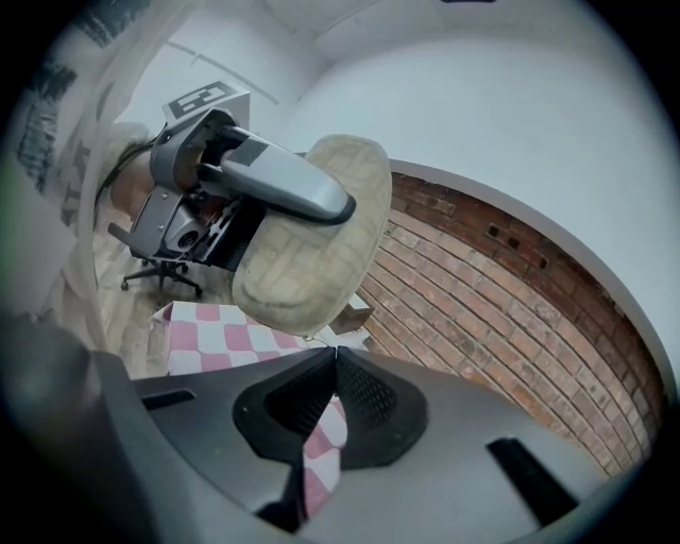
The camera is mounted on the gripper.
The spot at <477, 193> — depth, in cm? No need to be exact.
About 38 cm.
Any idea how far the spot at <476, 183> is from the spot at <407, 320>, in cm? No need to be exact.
About 49 cm.
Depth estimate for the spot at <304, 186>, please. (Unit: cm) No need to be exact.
About 10 cm.
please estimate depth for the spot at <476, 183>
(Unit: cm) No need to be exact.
About 34 cm.
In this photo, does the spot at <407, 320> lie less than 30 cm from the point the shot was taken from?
No.
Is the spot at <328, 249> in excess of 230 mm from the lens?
No.
